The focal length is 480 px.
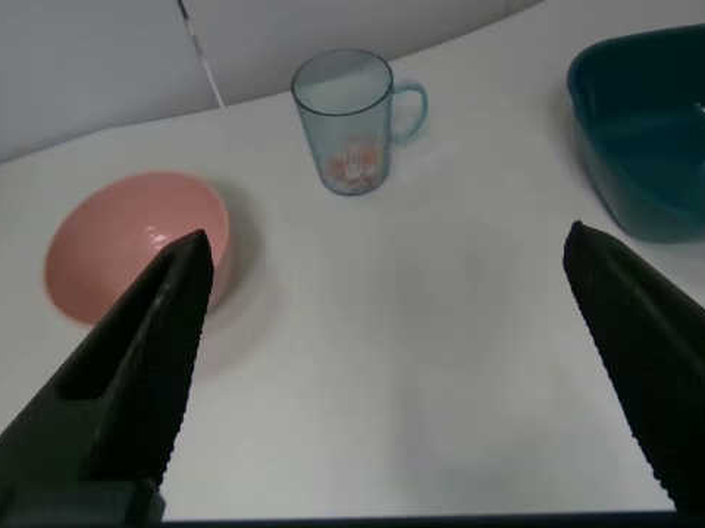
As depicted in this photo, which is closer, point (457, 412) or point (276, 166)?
point (457, 412)

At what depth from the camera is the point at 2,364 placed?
409mm

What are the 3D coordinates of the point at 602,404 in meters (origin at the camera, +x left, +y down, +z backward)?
(-0.181, 0.101, -0.341)

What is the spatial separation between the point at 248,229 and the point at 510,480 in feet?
1.003

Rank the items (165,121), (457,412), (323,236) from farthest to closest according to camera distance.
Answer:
(165,121), (323,236), (457,412)

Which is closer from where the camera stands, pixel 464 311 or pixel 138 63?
pixel 464 311

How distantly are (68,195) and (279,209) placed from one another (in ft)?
0.781

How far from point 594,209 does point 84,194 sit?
1.681 feet

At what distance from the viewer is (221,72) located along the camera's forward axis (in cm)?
55.0

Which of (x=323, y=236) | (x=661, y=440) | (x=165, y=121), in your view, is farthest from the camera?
(x=165, y=121)

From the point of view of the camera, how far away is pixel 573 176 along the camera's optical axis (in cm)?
45.0

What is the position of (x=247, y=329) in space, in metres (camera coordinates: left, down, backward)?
(0.089, 0.055, -0.401)

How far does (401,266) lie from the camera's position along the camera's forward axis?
417 mm

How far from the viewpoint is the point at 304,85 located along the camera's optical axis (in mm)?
413

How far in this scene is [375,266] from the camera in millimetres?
420

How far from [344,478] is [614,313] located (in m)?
0.280

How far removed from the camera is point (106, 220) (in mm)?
413

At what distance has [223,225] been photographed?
378 millimetres

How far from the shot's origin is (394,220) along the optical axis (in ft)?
1.458

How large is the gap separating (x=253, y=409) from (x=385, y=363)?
10.8 centimetres

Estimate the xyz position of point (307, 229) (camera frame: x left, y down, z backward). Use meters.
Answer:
(0.042, -0.033, -0.449)

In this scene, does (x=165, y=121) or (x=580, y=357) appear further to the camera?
(x=165, y=121)

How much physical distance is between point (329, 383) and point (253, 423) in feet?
0.212
